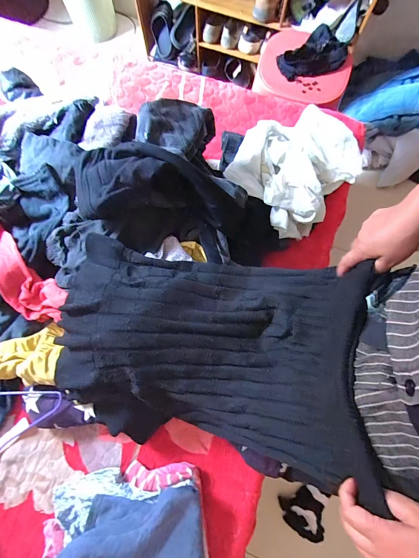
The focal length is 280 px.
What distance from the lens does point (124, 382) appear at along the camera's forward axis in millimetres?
511

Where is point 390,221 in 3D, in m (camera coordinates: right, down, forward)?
(0.226, -0.072, 0.350)

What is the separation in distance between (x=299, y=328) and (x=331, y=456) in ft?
0.553

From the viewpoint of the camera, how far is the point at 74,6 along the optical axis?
4.329ft

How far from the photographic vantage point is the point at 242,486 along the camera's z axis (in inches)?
24.01

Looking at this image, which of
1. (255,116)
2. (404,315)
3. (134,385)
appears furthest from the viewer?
(255,116)

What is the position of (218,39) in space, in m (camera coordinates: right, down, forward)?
(0.042, -1.063, 1.244)

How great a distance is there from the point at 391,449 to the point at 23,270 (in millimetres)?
719

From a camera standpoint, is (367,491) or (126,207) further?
(126,207)

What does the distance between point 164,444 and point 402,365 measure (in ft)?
1.837

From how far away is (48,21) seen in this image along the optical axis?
5.156 ft

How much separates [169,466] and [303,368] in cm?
41.6

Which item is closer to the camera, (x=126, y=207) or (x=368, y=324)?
(x=368, y=324)

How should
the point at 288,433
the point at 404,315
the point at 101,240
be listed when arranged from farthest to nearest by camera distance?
the point at 101,240 → the point at 288,433 → the point at 404,315

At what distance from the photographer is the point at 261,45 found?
122.3cm

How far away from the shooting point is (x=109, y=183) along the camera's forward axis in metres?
0.532

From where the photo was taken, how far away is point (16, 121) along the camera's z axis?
0.750 meters

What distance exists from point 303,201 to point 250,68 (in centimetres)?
105.3

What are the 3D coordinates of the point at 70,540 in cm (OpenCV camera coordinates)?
(-26.9, 50.9, 54.5)

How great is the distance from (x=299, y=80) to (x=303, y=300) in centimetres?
79.5

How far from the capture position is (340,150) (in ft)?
2.528

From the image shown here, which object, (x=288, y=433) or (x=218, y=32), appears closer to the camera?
(x=288, y=433)

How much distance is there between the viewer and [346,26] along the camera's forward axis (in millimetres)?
1079
